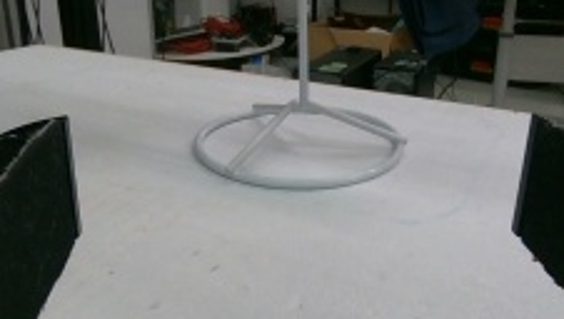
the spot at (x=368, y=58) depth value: 182.9 cm
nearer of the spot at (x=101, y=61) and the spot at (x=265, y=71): the spot at (x=101, y=61)
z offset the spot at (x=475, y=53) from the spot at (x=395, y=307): 260.3 cm
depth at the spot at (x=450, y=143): 36.3 cm
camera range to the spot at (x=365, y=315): 20.8 cm
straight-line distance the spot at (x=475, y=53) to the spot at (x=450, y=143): 265.4 cm
